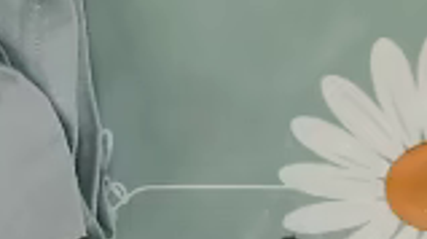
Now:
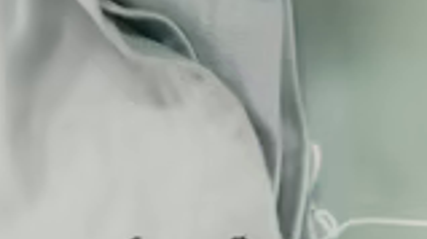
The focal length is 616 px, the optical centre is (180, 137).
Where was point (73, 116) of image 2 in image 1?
out of view
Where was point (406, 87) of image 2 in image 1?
[170, 85]
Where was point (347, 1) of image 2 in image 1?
[126, 21]
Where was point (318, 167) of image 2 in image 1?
[109, 149]
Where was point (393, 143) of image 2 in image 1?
[163, 128]
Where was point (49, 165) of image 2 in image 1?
out of view
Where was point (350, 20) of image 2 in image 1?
[128, 35]
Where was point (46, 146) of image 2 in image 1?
out of view
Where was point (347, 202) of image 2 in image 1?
[132, 175]
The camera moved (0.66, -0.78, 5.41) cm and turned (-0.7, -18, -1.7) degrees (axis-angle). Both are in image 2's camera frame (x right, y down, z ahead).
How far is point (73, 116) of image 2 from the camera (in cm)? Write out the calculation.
Match in image 1: out of view, so can't triangulate
Depth by eye ≈ 22.3 cm
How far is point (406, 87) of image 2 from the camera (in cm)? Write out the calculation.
Match in image 1: (170, 85)
Lens distortion: small
With the camera's turn undone = (170, 85) rotated by (0.7, 18, 1.7) degrees = (371, 77)
Disparity in x = 371 - 406 = -35 px
Pixels from centre = 371 - 180 = 191 px
Depth = (focal length × move right - pixels from centre × move ahead) / disparity = (616 × 0.66 - 191 × 5.41) / (-35) = (406.56 - 1033.31) / (-35) = -626.75 / (-35) = 17.9 cm
